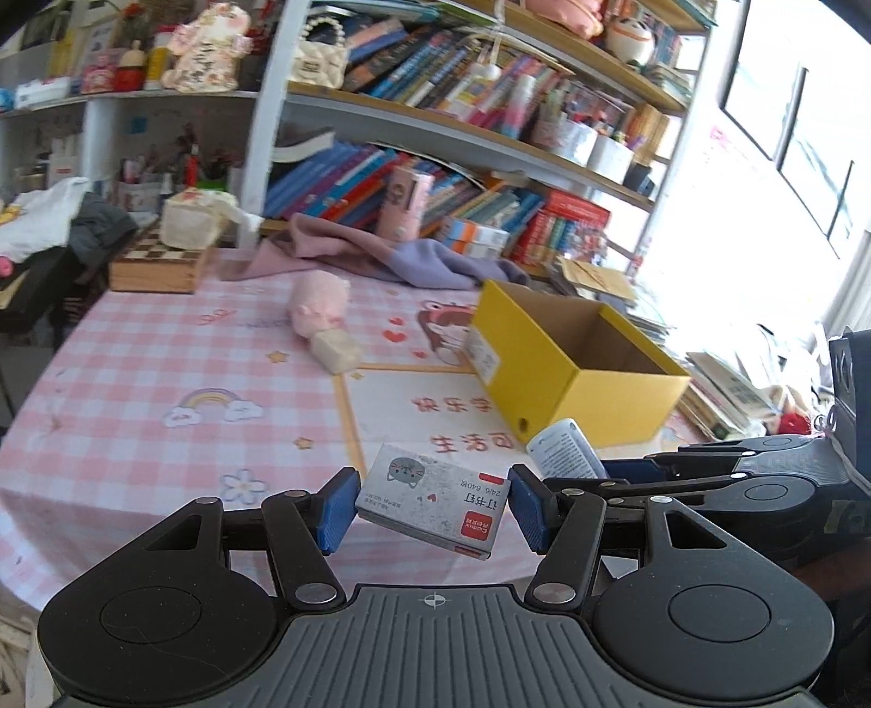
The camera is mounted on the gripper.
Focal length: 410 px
Query: Locate the staple box and estimate the distance from the camera (cm). Write "null" for anything that's not in the picture.
Result: column 433, row 507, 13.8 centimeters
